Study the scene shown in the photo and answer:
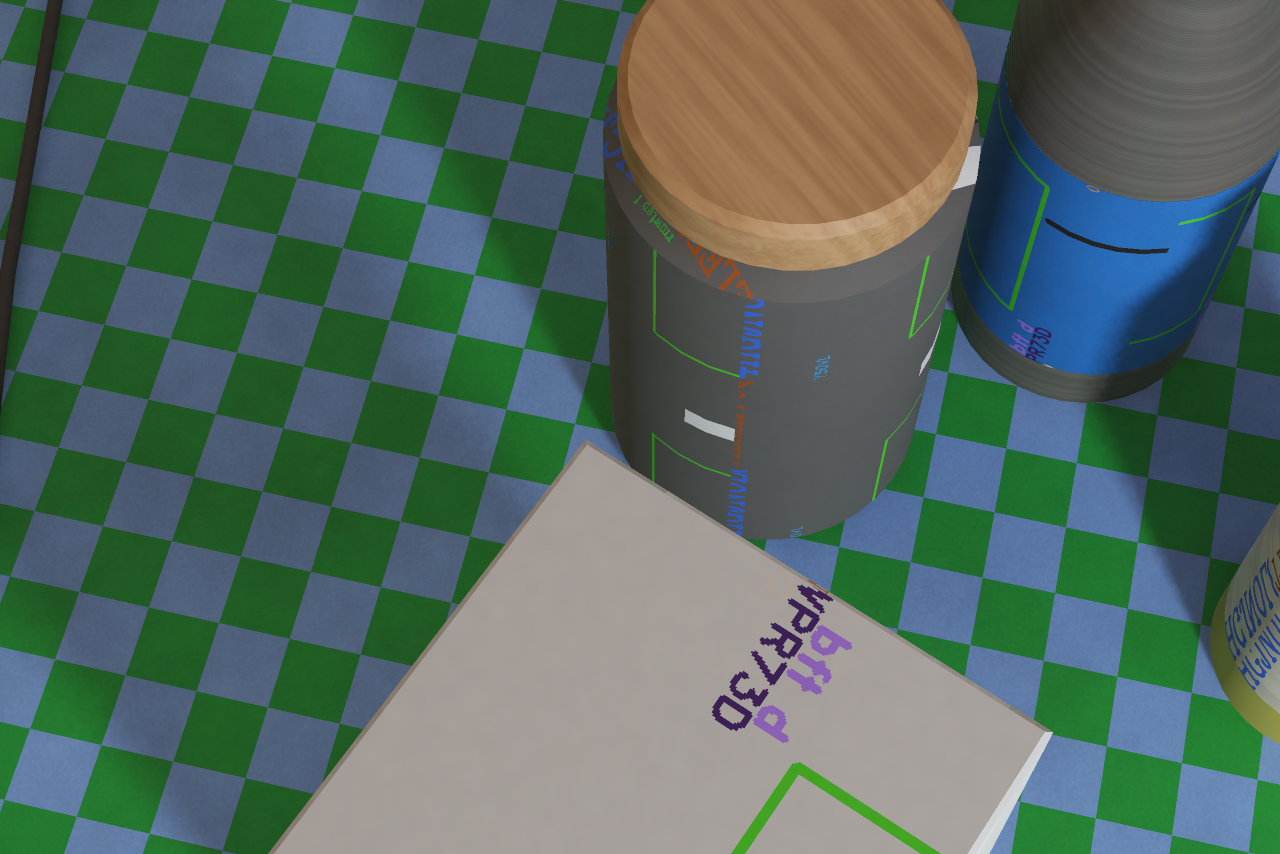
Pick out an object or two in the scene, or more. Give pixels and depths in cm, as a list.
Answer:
- jar (782, 246): 40.4 cm

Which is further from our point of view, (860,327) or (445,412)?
(445,412)

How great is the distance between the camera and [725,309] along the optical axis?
42.4cm

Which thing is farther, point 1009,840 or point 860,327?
point 1009,840

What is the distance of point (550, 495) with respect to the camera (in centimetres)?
28.8

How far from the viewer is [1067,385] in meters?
0.53

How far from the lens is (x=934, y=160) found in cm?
40.6

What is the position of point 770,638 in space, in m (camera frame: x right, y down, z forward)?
(0.016, 0.026, 0.280)

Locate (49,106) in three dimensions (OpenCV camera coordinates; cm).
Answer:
(-14.7, -8.0, 57.5)

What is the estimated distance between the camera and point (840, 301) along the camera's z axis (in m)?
0.42

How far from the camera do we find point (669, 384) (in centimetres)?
46.5

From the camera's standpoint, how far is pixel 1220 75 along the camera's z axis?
432mm

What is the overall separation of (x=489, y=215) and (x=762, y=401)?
13.2cm

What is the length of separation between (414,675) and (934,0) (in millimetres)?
196

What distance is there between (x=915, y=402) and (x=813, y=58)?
0.344 feet

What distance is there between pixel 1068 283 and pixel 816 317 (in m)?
0.09

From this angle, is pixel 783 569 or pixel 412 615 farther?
pixel 412 615

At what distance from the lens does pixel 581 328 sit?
0.55 meters
